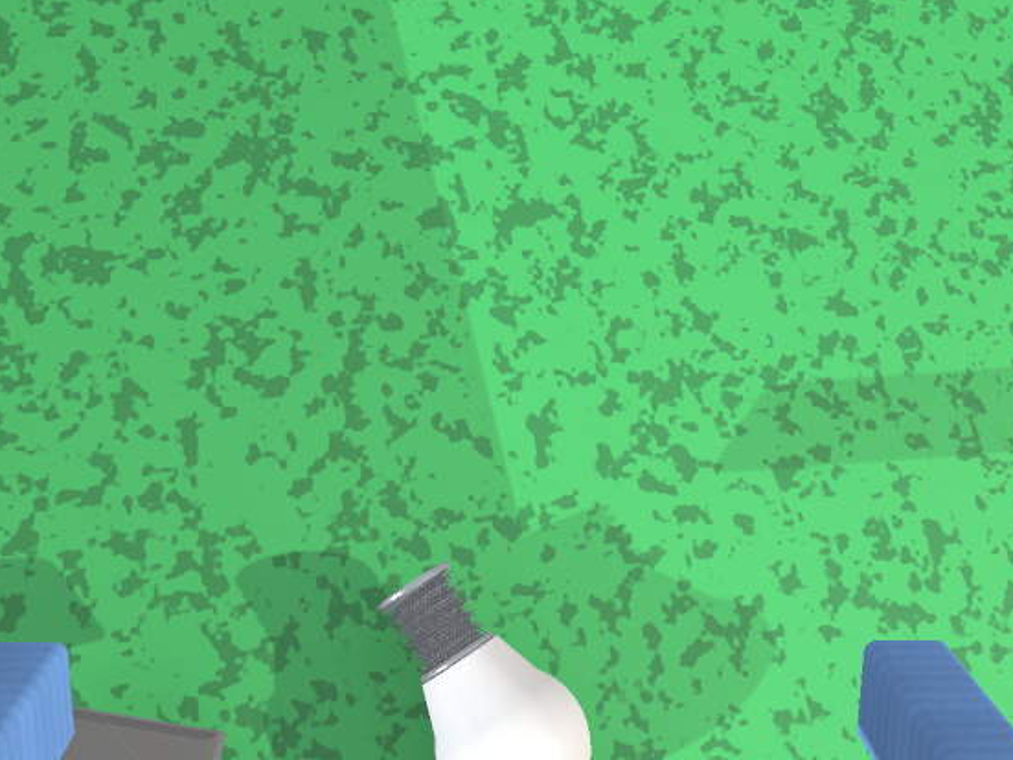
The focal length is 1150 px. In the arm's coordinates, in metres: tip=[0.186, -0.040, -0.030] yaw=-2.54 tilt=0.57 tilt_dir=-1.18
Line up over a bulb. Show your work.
Bulb: pixel (482, 683)
Spot straight below the gripper: (416, 698)
Error right in the image: about 0.009 m
Error up in the image: about 0.002 m
Image right, in the arm's axes = (cos(yaw), sin(yaw)) = (cos(-2.54), sin(-2.54)) = (-0.824, -0.566)
Image up, in the arm's axes = (-sin(yaw), cos(yaw)) = (0.566, -0.824)
Move = error right * image right + error up * image up = 0.009 * (-0.824, -0.566) + 0.002 * (0.566, -0.824) = (-0.006, -0.007) m
New position = tip + move = (0.186, -0.040) + (-0.006, -0.007) = (0.180, -0.047) m
Distance to move = sqrt((-0.006)^2 + (-0.007)^2) = 0.009 m
Lined up before moving (within 0.02 m)? 0.009 < 0.02, so yes
